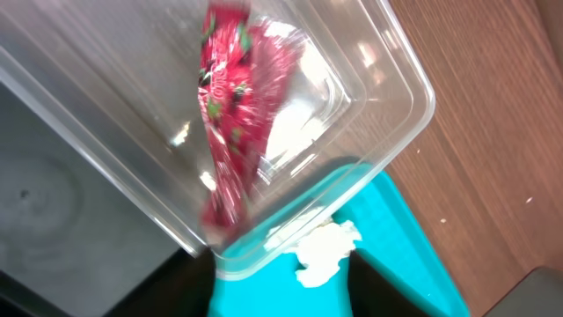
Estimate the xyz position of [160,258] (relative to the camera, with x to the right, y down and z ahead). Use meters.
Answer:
(-0.116, 0.094, 0.271)

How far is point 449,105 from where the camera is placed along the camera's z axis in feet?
1.03

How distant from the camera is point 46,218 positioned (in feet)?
0.80

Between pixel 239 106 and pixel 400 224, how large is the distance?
0.741 ft

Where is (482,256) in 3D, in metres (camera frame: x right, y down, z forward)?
(0.261, 0.127, 0.369)

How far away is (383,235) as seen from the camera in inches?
12.79

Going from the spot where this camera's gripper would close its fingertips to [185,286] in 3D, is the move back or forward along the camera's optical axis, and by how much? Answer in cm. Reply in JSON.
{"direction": "back", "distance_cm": 2.7}

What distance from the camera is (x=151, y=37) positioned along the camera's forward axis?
0.23m

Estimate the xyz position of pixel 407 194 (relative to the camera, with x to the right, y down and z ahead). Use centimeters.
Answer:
(14.3, 4.0, 32.4)

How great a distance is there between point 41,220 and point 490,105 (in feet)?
1.53

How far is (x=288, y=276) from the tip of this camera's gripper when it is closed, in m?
0.23

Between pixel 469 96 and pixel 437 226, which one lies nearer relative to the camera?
pixel 469 96

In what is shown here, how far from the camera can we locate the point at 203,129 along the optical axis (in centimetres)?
25.9

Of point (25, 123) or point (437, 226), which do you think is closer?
point (25, 123)

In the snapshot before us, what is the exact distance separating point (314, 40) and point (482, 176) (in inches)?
10.34

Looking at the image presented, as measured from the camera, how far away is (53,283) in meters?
0.25

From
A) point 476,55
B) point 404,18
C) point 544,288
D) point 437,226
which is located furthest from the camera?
point 544,288

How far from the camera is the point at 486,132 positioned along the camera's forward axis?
331mm

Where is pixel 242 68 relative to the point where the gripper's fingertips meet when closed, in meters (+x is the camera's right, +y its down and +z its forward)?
(-0.030, -0.104, 0.125)

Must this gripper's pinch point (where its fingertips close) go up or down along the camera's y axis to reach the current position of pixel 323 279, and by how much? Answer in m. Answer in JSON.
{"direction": "down", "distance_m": 0.083}

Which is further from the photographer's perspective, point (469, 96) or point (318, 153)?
point (469, 96)

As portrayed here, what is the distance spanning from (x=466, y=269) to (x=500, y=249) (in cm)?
5.4

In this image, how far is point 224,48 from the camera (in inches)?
8.54

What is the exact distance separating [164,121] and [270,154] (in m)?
0.10

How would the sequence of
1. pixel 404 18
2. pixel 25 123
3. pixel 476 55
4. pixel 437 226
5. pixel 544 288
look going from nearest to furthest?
pixel 25 123
pixel 404 18
pixel 476 55
pixel 437 226
pixel 544 288

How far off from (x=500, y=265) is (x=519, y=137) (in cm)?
17.2

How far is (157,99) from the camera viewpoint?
9.66 inches
